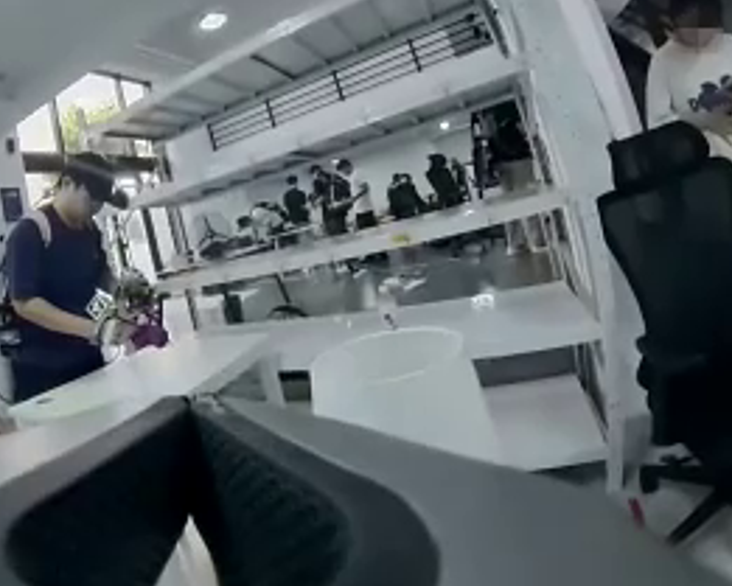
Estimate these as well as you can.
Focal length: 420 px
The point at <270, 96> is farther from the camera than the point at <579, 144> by 0.50 metres.
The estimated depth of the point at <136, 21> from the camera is 1.94 metres.
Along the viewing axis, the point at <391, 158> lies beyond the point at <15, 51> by 4.73 metres.
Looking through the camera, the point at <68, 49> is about 2.10 metres away.
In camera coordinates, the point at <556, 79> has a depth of 1.57 metres.
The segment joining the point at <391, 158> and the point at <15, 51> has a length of 5.52 metres.
